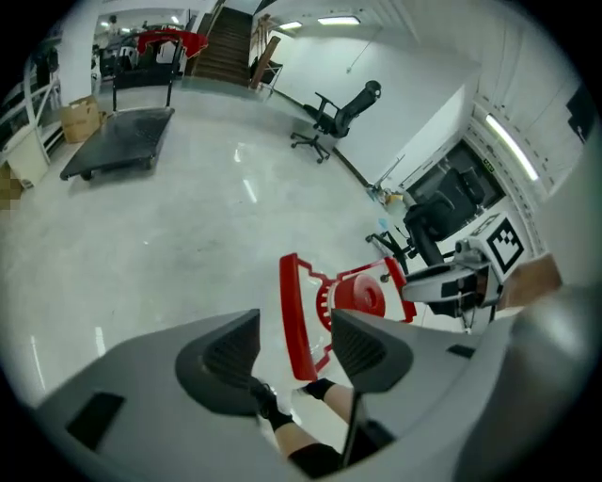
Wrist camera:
Give me the range from the camera to the surface at column 344, row 218. In cm, please. Leave out the unit. 124.4
Give me the range from the camera to the surface at column 308, row 193. In cm, please. Leave out the unit. 117.2
Give me the range from the camera to the surface at column 280, row 234. In cm, please. Leave out the unit. 79.3
Give me the range from the camera to the surface at column 198, row 240. In cm, please. Leave out the unit. 55.4
